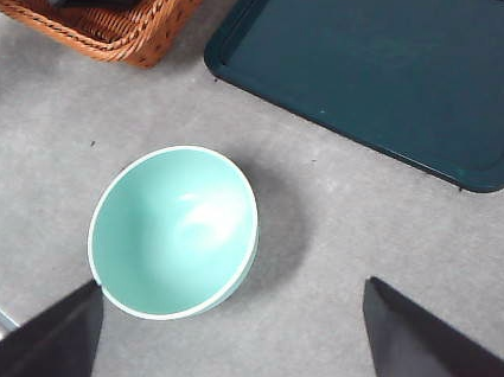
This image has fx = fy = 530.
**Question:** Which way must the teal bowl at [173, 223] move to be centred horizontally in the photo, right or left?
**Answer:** right

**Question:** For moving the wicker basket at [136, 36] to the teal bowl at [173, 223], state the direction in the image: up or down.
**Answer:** down

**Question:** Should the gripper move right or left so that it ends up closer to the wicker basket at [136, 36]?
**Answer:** left

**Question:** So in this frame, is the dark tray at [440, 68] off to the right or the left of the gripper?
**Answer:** right

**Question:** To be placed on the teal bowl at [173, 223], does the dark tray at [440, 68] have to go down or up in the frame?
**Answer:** down

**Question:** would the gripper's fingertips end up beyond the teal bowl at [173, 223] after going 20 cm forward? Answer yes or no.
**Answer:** no

